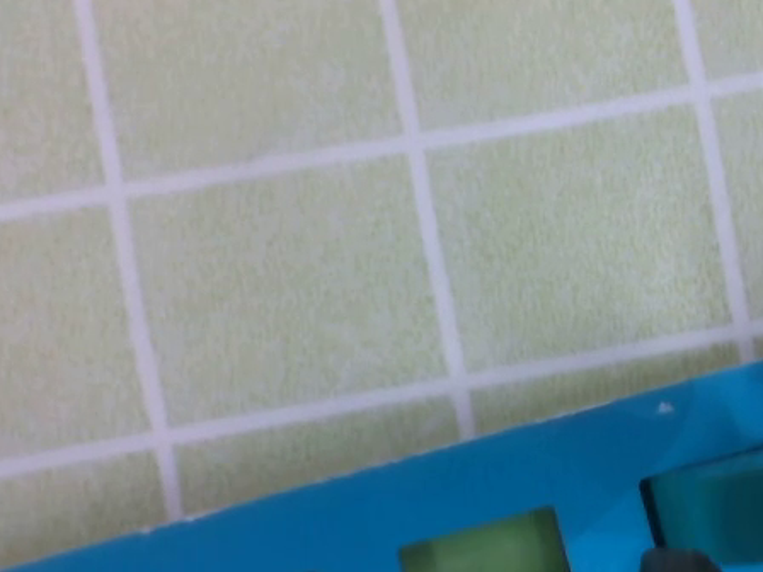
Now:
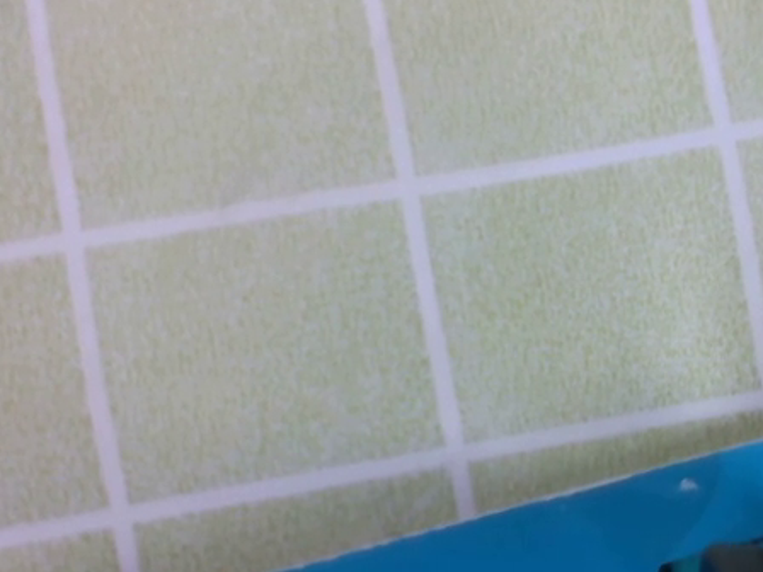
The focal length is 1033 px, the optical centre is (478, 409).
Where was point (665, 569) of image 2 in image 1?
[644, 483]
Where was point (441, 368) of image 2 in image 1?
[445, 305]
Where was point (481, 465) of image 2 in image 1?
[480, 392]
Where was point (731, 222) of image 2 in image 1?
[705, 172]
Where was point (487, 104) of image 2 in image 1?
[485, 66]
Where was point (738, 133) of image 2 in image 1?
[712, 90]
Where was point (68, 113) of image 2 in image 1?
[108, 77]
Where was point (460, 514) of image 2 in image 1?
[461, 436]
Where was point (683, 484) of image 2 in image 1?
[661, 407]
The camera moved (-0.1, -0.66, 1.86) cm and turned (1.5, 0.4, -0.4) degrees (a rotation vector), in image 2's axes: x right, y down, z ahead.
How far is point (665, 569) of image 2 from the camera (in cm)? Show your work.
Match in image 1: (644, 483)
Lens distortion: small
With the camera's turn undone = (644, 483) rotated by (-1.5, -0.4, 0.4) degrees = (636, 511)
Disparity in y = 511 - 569 = -58 px
Pixels from centre = 511 - 409 = 102 px
Depth = (focal length * move down - pixels from centre * move ahead) / disparity = (1033 * (-0.66) - 102 * 1.86) / (-58) = (-681.78 - 189.72) / (-58) = -871.5 / (-58) = 15.0 cm
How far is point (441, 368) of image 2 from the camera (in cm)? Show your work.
Match in image 1: (445, 305)
Lens distortion: small
With the camera's turn undone = (445, 305) rotated by (-1.5, -0.4, 0.4) degrees = (438, 332)
Disparity in y = 332 - 368 = -36 px
Pixels from centre = 332 - 409 = -77 px
Depth = (focal length * move down - pixels from centre * move ahead) / disparity = (1033 * (-0.66) - (-77) * 1.86) / (-36) = (-681.78 - (-143.22)) / (-36) = -538.56 / (-36) = 15.0 cm
